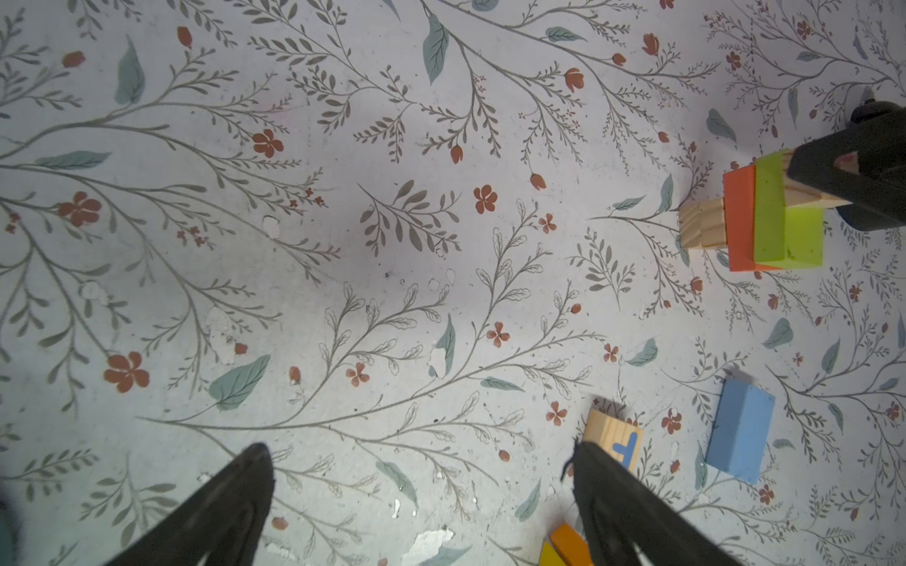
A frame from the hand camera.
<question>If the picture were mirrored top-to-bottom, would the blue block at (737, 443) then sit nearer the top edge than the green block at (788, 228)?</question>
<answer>Yes</answer>
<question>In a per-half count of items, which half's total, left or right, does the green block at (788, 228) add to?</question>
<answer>Right</answer>
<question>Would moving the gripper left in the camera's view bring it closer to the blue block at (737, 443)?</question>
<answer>No</answer>
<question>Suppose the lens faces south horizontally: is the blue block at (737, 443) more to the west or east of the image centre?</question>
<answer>West</answer>
